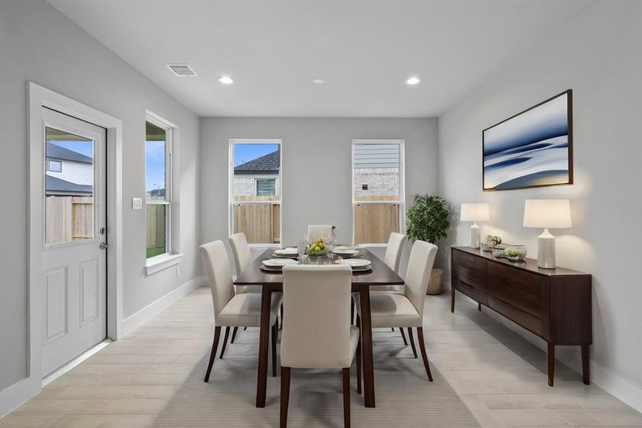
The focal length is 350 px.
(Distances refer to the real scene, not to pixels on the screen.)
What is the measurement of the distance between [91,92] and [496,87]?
388cm

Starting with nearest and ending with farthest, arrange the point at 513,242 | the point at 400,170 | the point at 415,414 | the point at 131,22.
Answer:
the point at 415,414 → the point at 131,22 → the point at 513,242 → the point at 400,170

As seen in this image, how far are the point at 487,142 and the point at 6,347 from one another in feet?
14.5

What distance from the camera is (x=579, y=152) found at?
2.57m

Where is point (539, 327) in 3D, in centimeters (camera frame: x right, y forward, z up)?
(153, 244, -79)

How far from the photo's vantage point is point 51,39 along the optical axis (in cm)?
250

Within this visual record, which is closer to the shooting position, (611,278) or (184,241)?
(611,278)

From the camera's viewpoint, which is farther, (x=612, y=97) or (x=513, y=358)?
(x=513, y=358)

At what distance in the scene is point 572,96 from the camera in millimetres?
2629

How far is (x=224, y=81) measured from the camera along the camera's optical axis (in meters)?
3.90

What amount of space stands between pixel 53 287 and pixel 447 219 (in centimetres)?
454

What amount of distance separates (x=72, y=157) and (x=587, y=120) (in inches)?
155

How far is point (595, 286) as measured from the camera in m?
2.41

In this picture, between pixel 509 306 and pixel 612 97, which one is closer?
pixel 612 97

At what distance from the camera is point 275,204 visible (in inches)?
220

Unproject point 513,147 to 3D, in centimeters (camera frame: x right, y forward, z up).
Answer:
(185, 339, 64)

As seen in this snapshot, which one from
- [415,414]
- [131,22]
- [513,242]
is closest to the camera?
[415,414]

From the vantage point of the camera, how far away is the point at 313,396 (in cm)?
230

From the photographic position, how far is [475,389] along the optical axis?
7.81 ft

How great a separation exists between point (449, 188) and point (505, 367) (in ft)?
9.48

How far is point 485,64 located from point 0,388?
4510mm

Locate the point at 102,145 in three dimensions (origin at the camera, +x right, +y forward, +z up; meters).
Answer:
(-2.00, 3.24, 0.62)

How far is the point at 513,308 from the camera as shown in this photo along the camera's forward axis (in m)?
2.77
